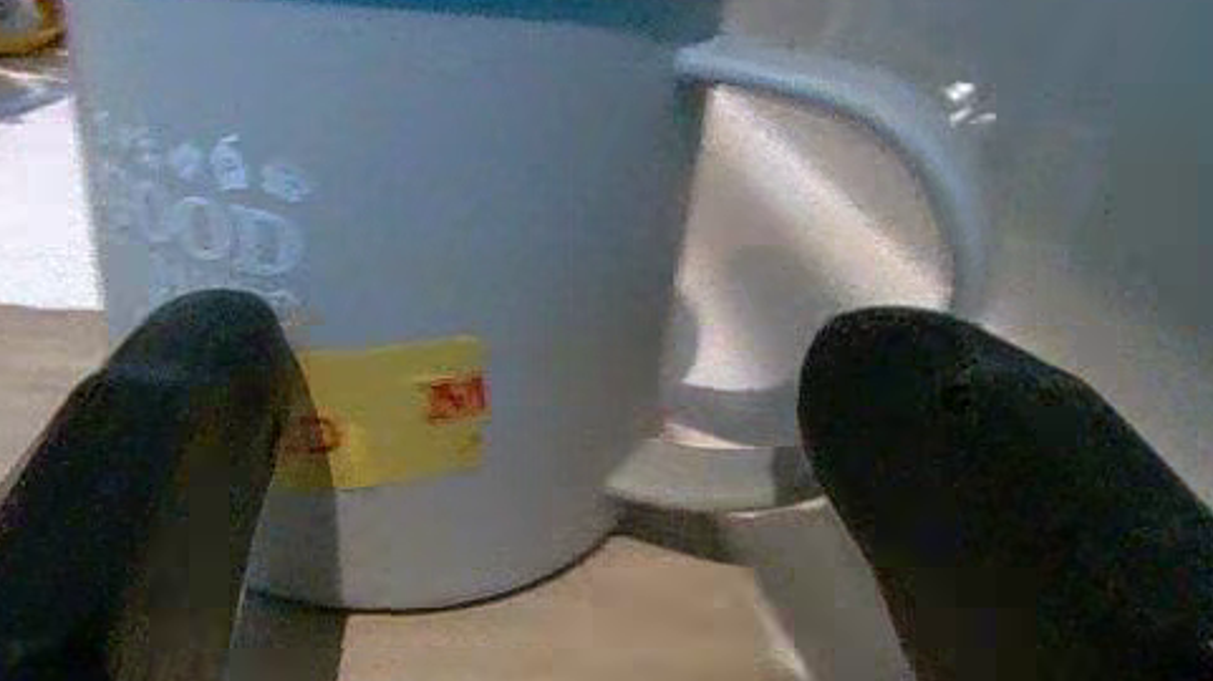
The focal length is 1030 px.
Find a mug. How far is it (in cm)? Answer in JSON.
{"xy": [399, 210], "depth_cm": 9.6}
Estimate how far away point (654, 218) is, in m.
0.11
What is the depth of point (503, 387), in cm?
10.8
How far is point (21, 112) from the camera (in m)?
0.31
